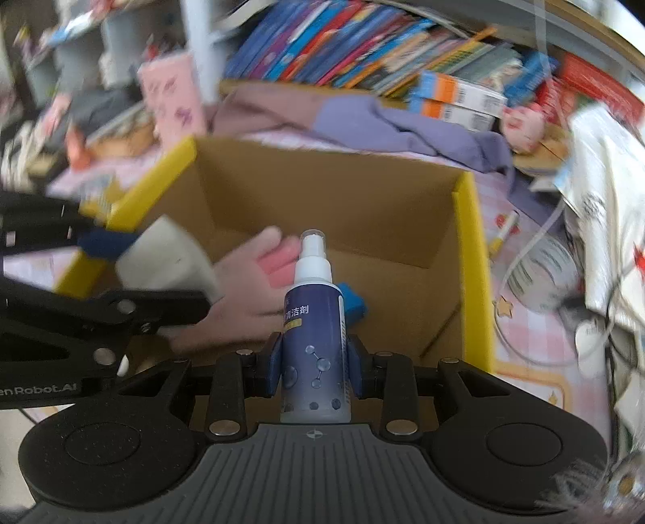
Distance, pixel (144, 140) to pixel (189, 255) (cm)? Approx. 44.4 centimetres
Tell me the distance from the camera to pixel (75, 219). I need it in cm. Approx. 11.5 centimetres
How far away does pixel (537, 163) sit from the point where this was shot (cm)? Approx. 34.2 centimetres
Camera distance of pixel (176, 371) (cm)? Approx. 7.7 centimetres
What is the distance between pixel (176, 371) and pixel (75, 219), measured point to point (cm)? Approx. 10.3 centimetres
i need the depth for pixel (189, 255)
I need it in cm. Approx. 13.2 centimetres
